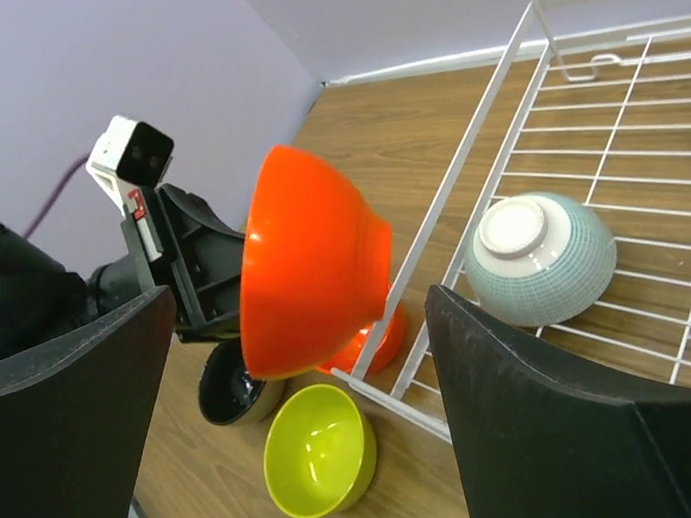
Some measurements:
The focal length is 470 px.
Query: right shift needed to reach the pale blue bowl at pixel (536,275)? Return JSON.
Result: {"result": true}
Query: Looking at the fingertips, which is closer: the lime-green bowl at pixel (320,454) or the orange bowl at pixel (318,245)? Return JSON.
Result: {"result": "orange bowl"}
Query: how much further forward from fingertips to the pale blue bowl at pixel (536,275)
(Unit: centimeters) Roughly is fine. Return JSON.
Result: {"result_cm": 11}
